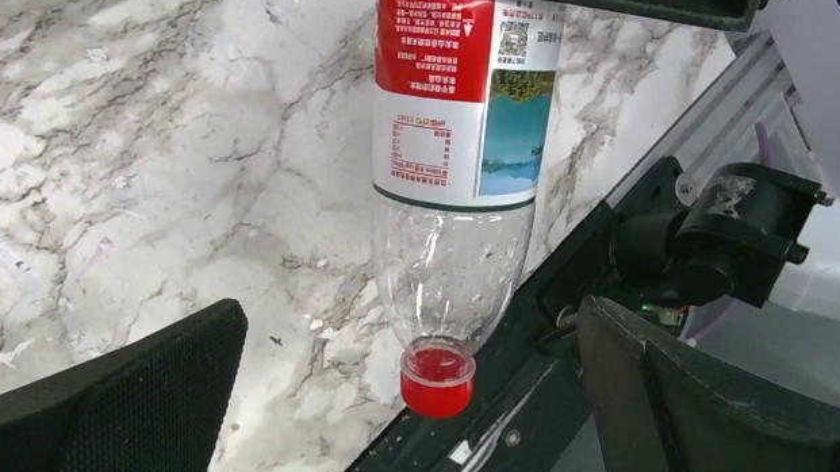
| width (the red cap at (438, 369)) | 31 mm |
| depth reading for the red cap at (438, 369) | 241 mm |
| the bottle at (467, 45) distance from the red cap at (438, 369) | 128 mm |
